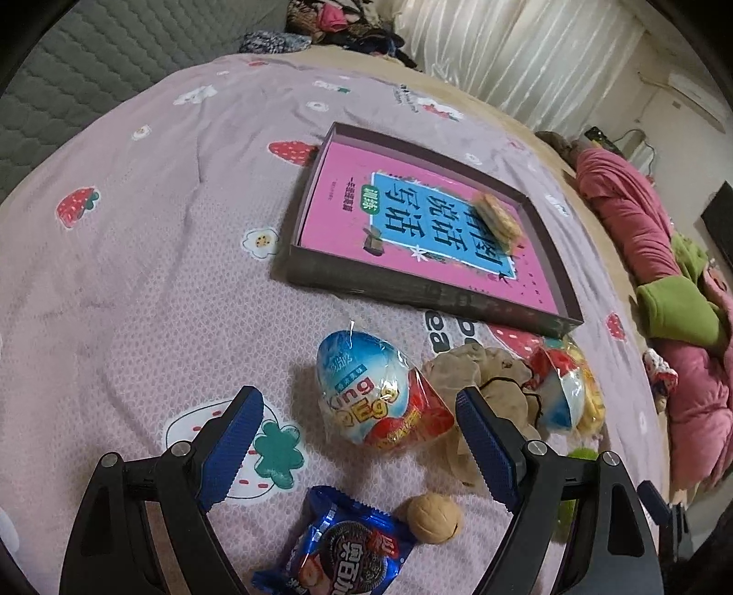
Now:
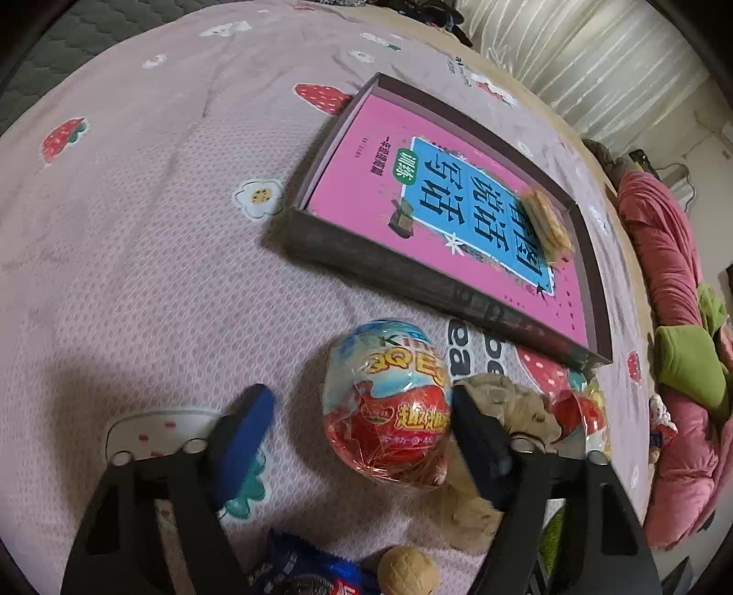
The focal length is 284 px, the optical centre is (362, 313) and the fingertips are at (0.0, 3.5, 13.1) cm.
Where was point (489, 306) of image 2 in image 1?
[458, 296]
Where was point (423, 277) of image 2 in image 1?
[397, 282]
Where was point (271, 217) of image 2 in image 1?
[273, 256]
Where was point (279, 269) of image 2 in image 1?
[287, 293]
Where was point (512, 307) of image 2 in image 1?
[478, 294]
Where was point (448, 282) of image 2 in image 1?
[419, 283]
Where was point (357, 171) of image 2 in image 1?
[332, 210]
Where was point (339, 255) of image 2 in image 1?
[329, 276]
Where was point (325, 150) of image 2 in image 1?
[305, 197]
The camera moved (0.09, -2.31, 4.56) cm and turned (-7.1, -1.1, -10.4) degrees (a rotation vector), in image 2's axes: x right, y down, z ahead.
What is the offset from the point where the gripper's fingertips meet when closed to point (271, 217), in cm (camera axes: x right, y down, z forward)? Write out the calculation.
Match in image 1: (273, 256)
Lens distortion: too large to triangulate
Estimated depth ~ 15.1 cm
Right of the camera ~ -5.3 cm
Down from the camera ~ -5.6 cm
From the fingertips = (right, down, depth) - fingertips = (-5.3, -5.6, 15.1) - (0.0, 3.5, 13.1) = (-5.3, -9.1, 2.0) cm
Between the fingers? no
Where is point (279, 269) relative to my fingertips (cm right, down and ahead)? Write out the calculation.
Match in image 1: (287, 293)
Lens distortion: small
With the camera's turn undone = (287, 293) rotated by (7.1, 1.1, 10.4) degrees = (300, 244)
Shift in y = 244 - 269 = -25 px
Pixels from centre = 244 - 313 = -69 px
Depth = (focal length * move down - pixels from centre * move ahead) / shift = (284 * (-2.31) - (-69) * 4.56) / (-25) = (-656.04 - (-314.64)) / (-25) = -341.4 / (-25) = 13.7 cm
Right of the camera ~ -4.1 cm
Down from the camera ~ -2.2 cm
From the fingertips = (right, down, depth) - fingertips = (-4.1, -2.2, 13.7) - (0.0, 3.5, 13.1) = (-4.1, -5.7, 0.6) cm
Between the fingers? no
